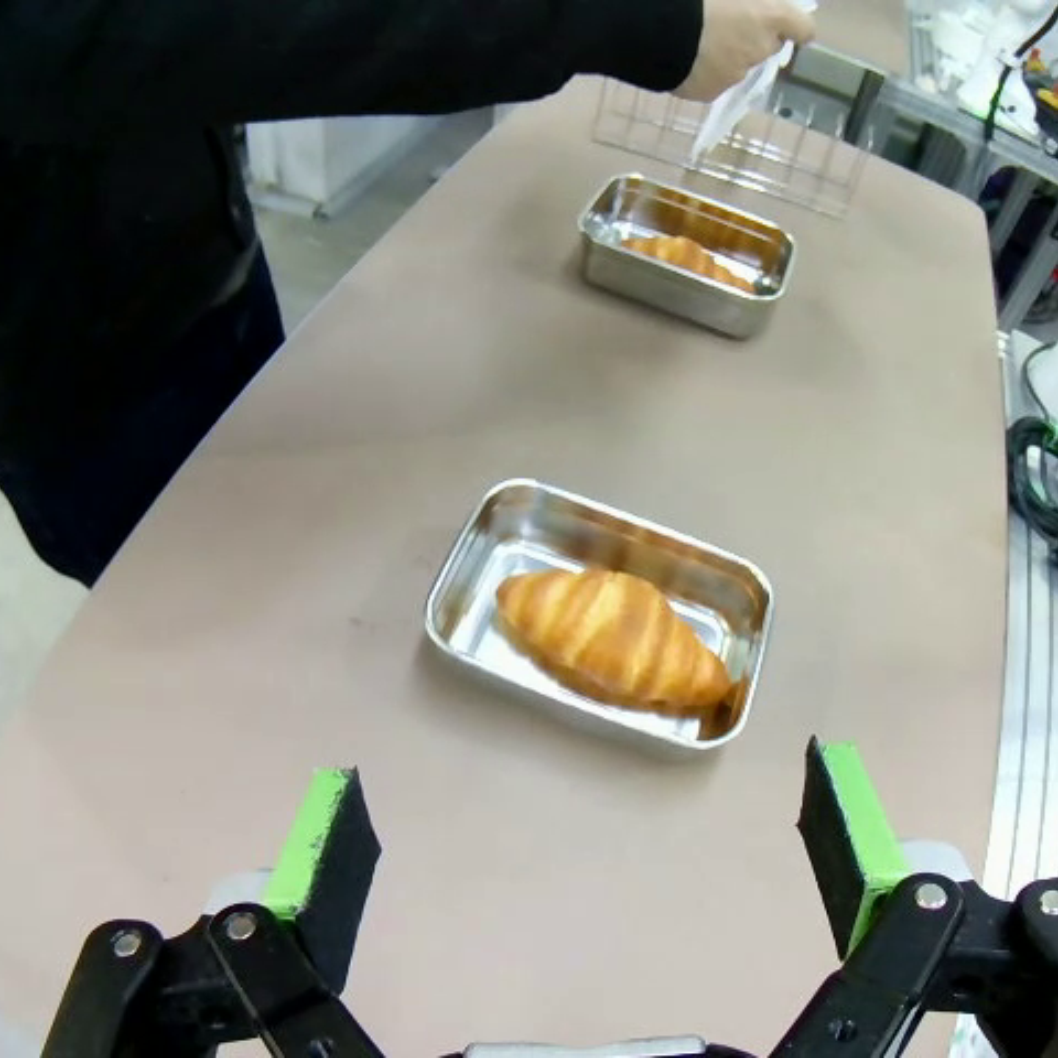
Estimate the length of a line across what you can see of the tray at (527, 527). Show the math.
Real span ≈ 12.7 cm
Edges: (566, 718), (641, 518)
Span in the image = √((641 − 566)² + (718 − 518)²) = 214 px
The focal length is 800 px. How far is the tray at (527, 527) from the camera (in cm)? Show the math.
Distance from the camera = focal length × real span ÷ span in the image = 800 × 12.7 ÷ 214 = 47.5 cm
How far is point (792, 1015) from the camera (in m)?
0.379
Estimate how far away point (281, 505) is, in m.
0.512
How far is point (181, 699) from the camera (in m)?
0.428
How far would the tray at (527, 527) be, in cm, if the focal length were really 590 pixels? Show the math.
Distance from the camera = focal length × real span ÷ span in the image = 590 × 12.7 ÷ 214 = 35.0 cm
